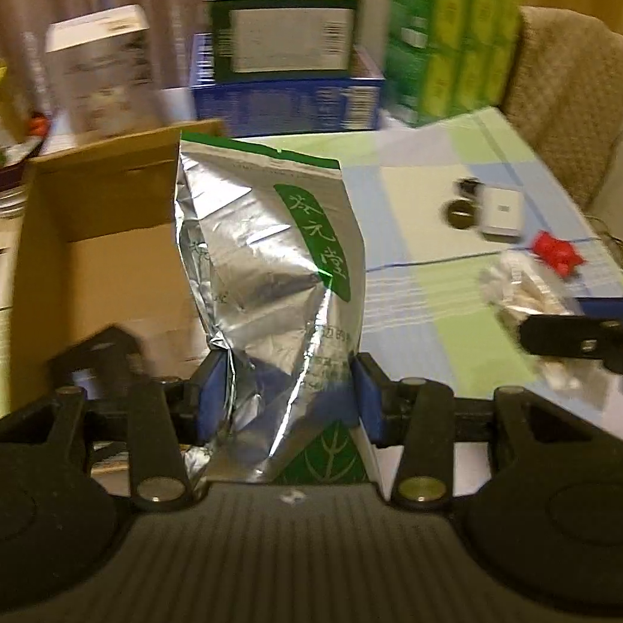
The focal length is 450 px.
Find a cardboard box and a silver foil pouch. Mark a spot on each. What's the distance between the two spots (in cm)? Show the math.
Cardboard box: pixel (256, 107), depth ~ 61.6 cm
Silver foil pouch: pixel (266, 226), depth ~ 14.9 cm
Offset across the image ~ 20.3 cm
Depth offset = 61.6 - 14.9 = 46.7 cm
Distance = sqrt(offset across the image**2 + depth offset**2) = sqrt(20.3**2 + 46.7**2) = 50.9 cm
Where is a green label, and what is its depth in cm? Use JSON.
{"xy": [322, 242], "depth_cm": 14.9}
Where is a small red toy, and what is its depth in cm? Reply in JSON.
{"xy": [559, 253], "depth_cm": 46.7}
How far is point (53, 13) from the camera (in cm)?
127.0
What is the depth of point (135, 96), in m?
0.584
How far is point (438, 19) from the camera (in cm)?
55.9
